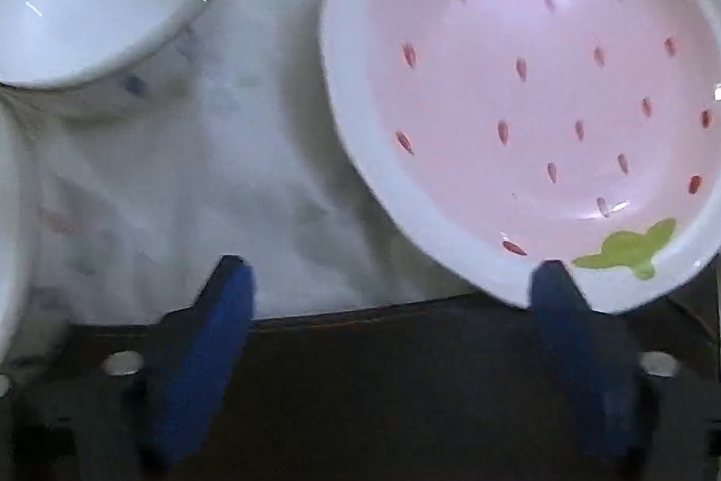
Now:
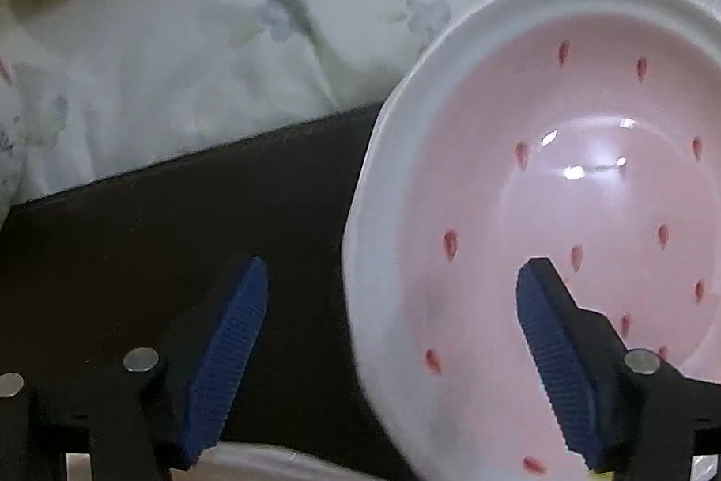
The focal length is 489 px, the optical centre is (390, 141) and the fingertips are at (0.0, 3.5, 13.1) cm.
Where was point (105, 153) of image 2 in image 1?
[155, 303]
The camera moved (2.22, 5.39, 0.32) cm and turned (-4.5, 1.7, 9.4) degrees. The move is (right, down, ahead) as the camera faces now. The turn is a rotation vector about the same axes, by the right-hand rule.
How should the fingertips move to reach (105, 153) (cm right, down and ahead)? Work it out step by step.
Match in image 1: (155, 303)
Lens distortion: too large to triangulate
Estimated depth: about 15.1 cm
Right of the camera: about -10.0 cm
Down from the camera: about 0.4 cm
From the fingertips = (right, down, depth) - fingertips = (-10.0, 0.4, 15.1) - (0.0, 3.5, 13.1) = (-10.0, -3.1, 2.0) cm
Between the fingers? no
